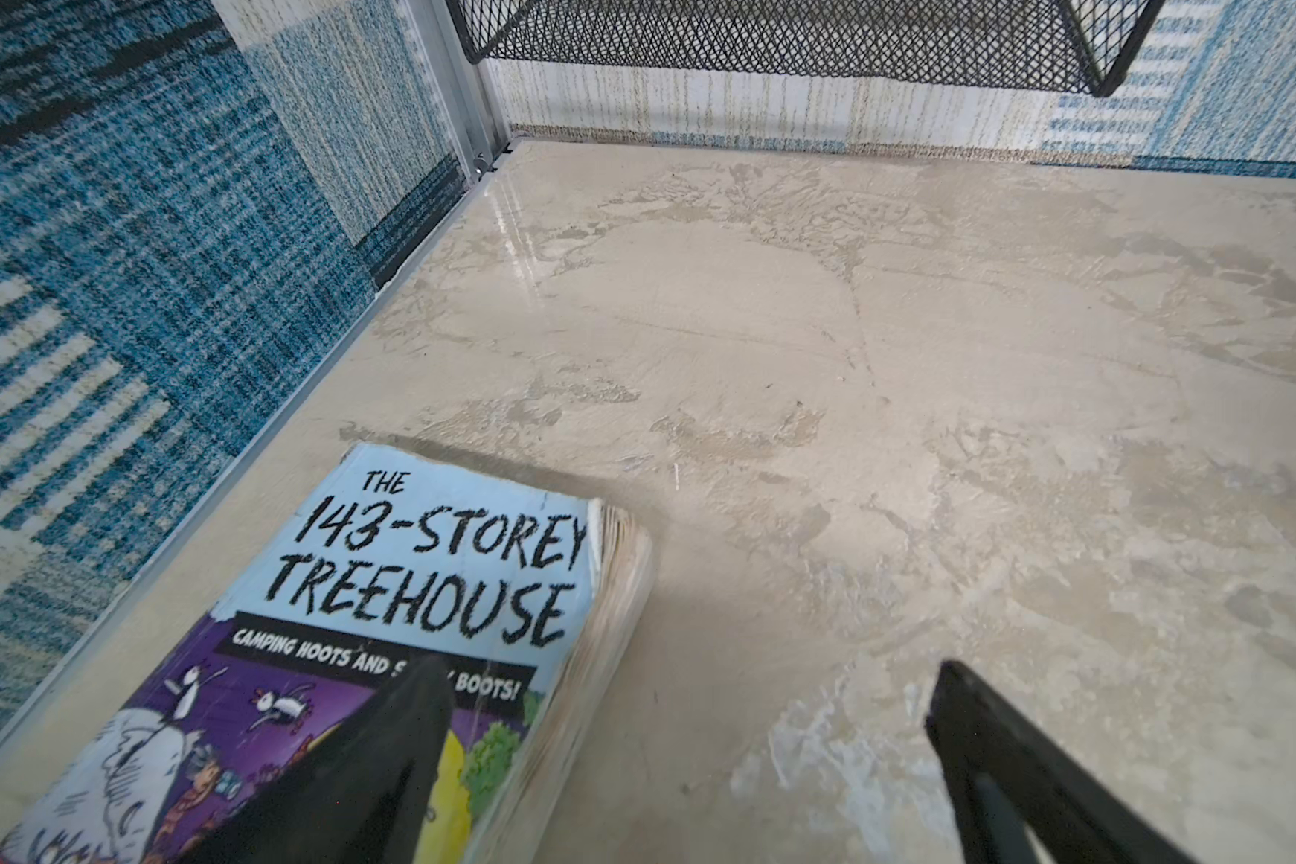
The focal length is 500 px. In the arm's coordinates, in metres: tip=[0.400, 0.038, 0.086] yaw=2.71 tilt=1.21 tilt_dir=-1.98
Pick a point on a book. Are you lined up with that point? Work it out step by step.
Book: pixel (402, 574)
Spot straight below the gripper: (694, 761)
Offset right in the picture ≈ -0.089 m
Offset up in the picture ≈ 0.044 m
Picture right, in the arm's axes = (cos(yaw), sin(yaw)) = (cos(2.71), sin(2.71)) = (-0.908, 0.418)
Picture up, in the arm's axes = (-sin(yaw), cos(yaw)) = (-0.418, -0.908)
Move = offset right × picture right + offset up × picture up = -0.089 × (-0.908, 0.418) + 0.044 × (-0.418, -0.908) = (0.062, -0.077) m
New position = tip + move = (0.400, 0.038) + (0.062, -0.077) = (0.462, -0.039) m
Distance to move = √(0.062² + (-0.077)²) = 0.099 m
Lined up (within 0.02 m)? 0.099 ≥ 0.02, so no
